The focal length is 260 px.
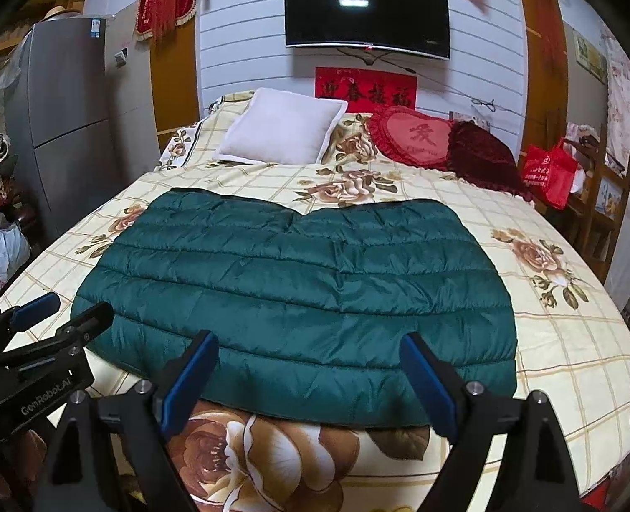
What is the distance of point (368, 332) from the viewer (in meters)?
0.17

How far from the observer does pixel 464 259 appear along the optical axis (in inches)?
8.56

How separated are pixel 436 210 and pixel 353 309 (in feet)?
0.63

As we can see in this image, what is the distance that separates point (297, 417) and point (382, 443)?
0.08 metres

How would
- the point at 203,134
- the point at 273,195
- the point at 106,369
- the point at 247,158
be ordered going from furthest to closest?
the point at 203,134 > the point at 247,158 > the point at 273,195 > the point at 106,369

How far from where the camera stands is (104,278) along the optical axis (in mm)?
209

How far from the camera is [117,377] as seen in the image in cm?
19.3

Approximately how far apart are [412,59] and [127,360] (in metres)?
1.39

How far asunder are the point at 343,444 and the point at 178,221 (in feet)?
0.96

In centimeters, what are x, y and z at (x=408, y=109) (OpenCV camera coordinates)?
(44.3, -69.3, 100.8)

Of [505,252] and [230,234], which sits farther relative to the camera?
[505,252]

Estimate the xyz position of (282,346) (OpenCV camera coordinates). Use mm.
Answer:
(-22, 60, 160)

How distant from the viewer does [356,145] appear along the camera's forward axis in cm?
102.4

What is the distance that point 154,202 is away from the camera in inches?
13.16

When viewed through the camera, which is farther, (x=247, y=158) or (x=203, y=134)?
(x=203, y=134)

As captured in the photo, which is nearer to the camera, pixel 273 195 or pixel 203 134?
pixel 273 195

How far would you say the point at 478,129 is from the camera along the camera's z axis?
0.96m

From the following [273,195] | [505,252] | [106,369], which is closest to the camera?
[106,369]

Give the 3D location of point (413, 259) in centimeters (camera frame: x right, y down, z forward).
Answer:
(9.1, 0.3, 22.3)

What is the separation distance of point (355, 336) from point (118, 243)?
304mm

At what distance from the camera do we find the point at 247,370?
153 mm

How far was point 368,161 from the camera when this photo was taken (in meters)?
1.01

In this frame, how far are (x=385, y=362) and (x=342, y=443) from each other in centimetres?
8.4
